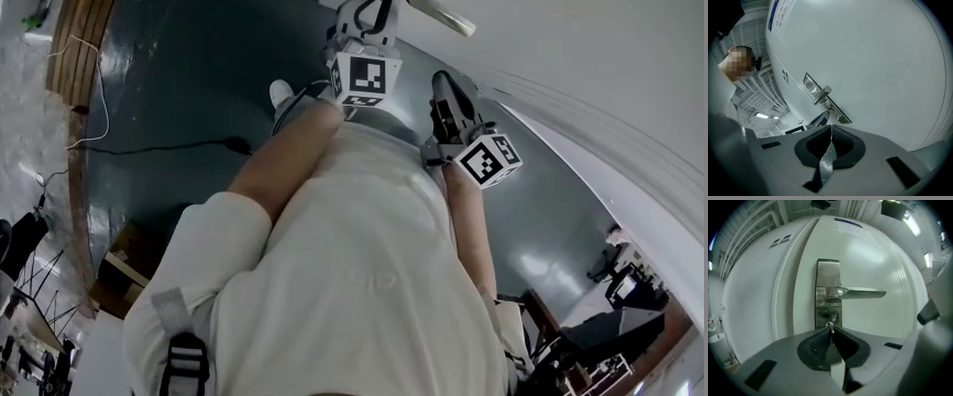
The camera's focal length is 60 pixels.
Would you say pixel (862, 315) lies more than 35cm from where the camera is? Yes or no? Answer: No
Ranking pixel (812, 258) and pixel (802, 308) by distance from the camera, which comes out farther? Answer: pixel (812, 258)
ok so pixel (818, 303) and pixel (881, 316), which one is further away from the camera in this shot Answer: pixel (881, 316)
For this image, determine the depth of pixel (824, 273). Answer in centimeters. Roughly is fine. Digits only. Answer: 16
What's the range from the camera to pixel (813, 302)? Answer in centimeters. Roughly is fine. Digits only. Answer: 15
What distance separates pixel (818, 303) from pixel (881, 316)? Answer in centimeters. Roughly is fine. Digits only. Answer: 23
Length of the straight line joining pixel (812, 258) and pixel (813, 302)? Answer in centimeters. Roughly is fine. Digits only. Answer: 16
